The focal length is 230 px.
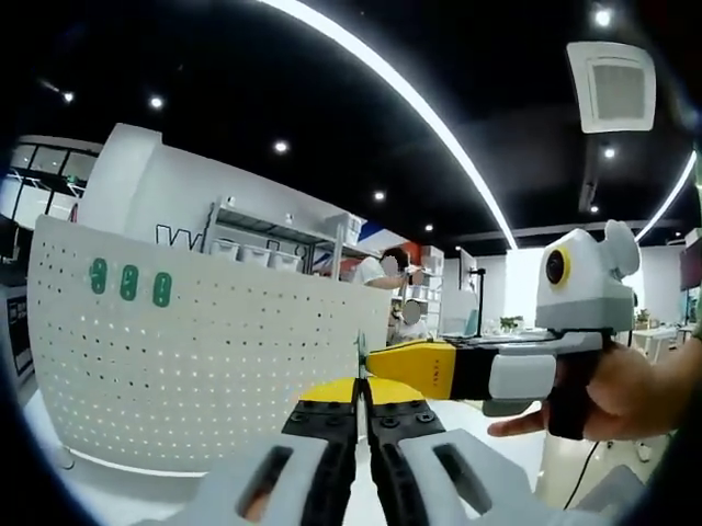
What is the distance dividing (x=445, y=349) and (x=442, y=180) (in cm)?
361.8

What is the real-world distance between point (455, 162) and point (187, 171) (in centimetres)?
345.0

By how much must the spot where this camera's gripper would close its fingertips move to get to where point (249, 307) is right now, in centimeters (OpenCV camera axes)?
(-15.3, 0.6, 18.3)

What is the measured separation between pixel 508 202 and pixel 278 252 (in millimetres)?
3777

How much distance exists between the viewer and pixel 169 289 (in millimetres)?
227

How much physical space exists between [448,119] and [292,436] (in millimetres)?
2733

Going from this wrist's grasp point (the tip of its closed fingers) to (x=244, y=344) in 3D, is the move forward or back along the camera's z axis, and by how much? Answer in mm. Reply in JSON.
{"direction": "forward", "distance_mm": 173}

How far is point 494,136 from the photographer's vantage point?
2.021 m

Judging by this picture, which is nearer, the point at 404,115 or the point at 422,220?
the point at 404,115

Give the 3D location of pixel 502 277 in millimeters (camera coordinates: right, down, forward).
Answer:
(3615, 226, 4932)

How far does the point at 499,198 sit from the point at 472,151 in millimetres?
1396

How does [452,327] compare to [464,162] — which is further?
[452,327]

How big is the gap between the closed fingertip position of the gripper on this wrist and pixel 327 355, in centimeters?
30.0

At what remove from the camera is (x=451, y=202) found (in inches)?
149.17

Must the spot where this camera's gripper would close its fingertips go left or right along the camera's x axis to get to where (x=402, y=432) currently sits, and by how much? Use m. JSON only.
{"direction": "right", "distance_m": 0.017}

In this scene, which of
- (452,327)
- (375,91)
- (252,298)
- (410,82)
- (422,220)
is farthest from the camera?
(422,220)

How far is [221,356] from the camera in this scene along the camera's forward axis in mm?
270

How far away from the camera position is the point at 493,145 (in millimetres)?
2172

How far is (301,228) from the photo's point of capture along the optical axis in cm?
252.9

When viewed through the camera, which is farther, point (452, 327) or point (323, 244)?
point (452, 327)

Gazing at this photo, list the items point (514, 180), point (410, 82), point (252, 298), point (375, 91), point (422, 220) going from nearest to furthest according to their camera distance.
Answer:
point (252, 298) < point (410, 82) < point (375, 91) < point (514, 180) < point (422, 220)

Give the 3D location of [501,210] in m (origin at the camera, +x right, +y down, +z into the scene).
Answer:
(2.259, -0.900, 3.031)

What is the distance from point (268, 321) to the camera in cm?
32.7

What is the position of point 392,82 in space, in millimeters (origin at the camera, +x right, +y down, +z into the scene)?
(242, -1275, 1200)

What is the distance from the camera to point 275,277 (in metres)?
0.340

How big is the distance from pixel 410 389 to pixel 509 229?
4.539m

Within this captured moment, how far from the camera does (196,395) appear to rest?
23.4 cm
